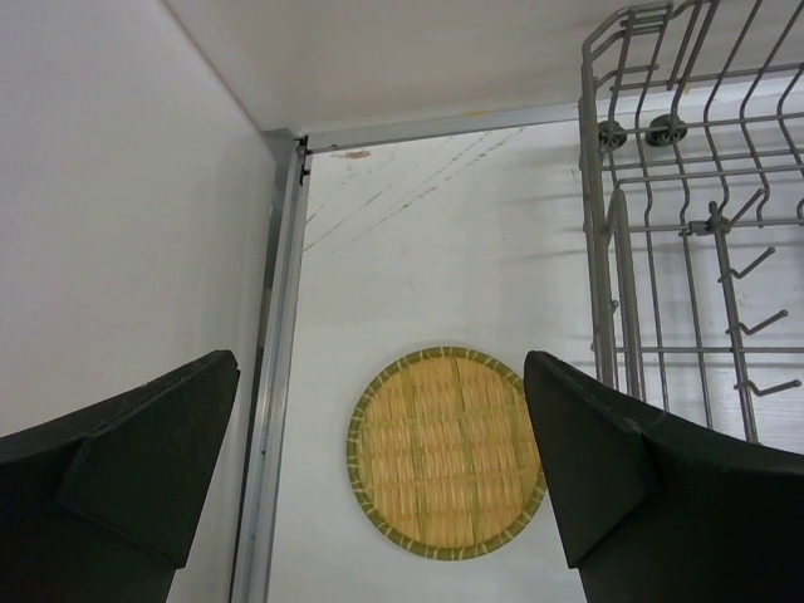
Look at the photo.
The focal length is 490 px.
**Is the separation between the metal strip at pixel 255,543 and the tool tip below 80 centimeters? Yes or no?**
yes

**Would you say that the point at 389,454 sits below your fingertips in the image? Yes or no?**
Yes.

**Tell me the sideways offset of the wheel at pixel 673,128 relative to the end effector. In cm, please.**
26 centimeters right to line up with the wheel at pixel 673,128.

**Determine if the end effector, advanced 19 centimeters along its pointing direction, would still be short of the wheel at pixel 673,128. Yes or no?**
yes

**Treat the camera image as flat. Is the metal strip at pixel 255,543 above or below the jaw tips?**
In the camera image, the metal strip at pixel 255,543 is below the jaw tips.

